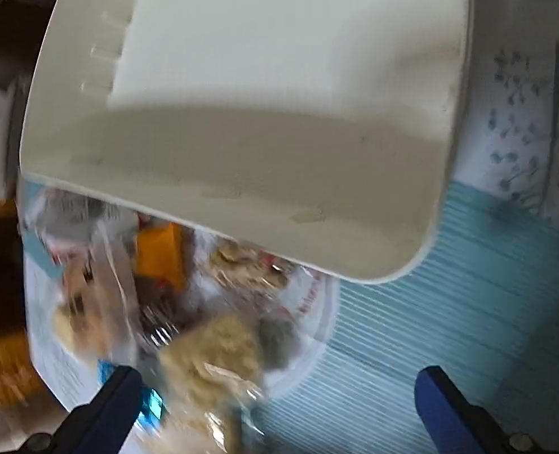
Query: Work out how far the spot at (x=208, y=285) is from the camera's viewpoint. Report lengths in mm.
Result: About 249 mm.
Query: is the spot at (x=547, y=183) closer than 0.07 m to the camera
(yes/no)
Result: no
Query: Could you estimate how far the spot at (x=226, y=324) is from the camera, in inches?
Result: Estimated at 8 in.
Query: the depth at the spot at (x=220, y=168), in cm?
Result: I'd estimate 23 cm.
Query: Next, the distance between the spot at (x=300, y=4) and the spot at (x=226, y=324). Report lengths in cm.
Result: ~22 cm
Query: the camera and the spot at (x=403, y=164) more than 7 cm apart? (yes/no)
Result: yes
